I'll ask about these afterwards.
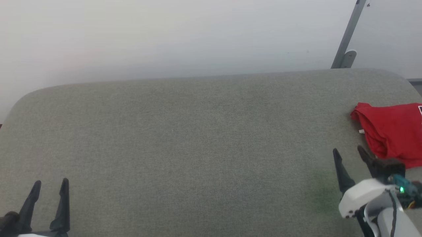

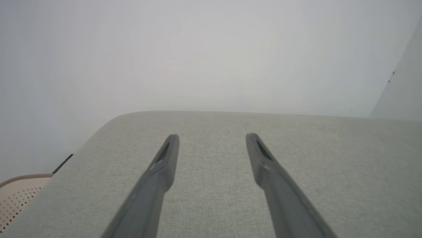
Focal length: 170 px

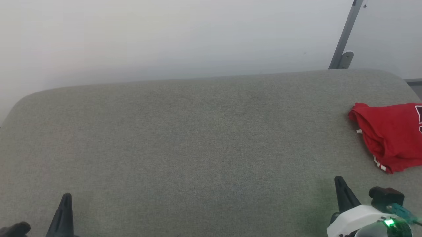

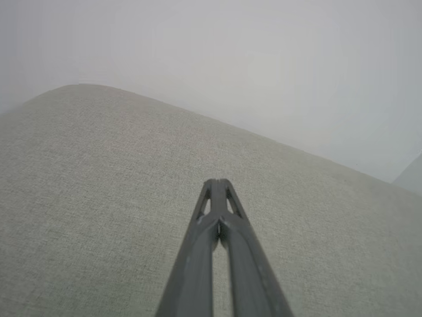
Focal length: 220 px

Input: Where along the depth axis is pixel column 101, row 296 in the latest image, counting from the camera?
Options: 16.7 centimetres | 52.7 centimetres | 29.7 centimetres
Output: 16.7 centimetres
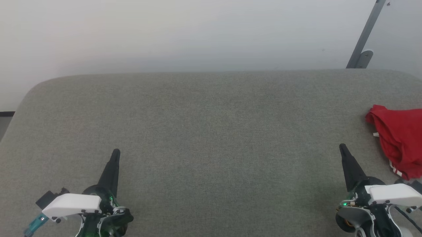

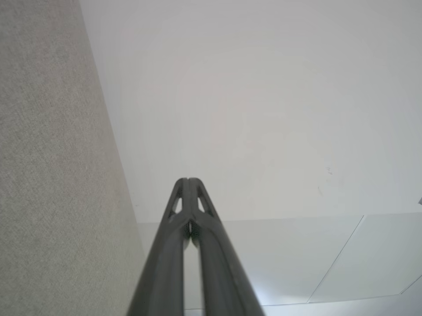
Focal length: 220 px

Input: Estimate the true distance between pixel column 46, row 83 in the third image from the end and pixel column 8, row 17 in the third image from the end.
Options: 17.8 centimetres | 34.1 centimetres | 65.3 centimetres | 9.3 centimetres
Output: 17.8 centimetres
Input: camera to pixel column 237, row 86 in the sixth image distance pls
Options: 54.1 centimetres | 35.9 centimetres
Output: 54.1 centimetres
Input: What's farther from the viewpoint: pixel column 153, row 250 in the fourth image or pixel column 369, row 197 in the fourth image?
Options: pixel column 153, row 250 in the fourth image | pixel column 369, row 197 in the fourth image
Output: pixel column 369, row 197 in the fourth image
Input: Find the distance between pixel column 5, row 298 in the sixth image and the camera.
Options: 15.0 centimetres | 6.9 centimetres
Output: 15.0 centimetres
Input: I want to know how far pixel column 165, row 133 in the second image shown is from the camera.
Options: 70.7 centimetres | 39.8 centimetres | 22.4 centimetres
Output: 39.8 centimetres
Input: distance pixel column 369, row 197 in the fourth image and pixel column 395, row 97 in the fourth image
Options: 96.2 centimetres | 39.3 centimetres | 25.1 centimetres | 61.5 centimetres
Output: 39.3 centimetres
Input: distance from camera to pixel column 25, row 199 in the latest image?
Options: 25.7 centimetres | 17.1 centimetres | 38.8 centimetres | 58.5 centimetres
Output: 17.1 centimetres
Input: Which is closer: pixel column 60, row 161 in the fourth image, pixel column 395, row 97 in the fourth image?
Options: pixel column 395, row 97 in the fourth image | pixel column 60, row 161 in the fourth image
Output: pixel column 60, row 161 in the fourth image
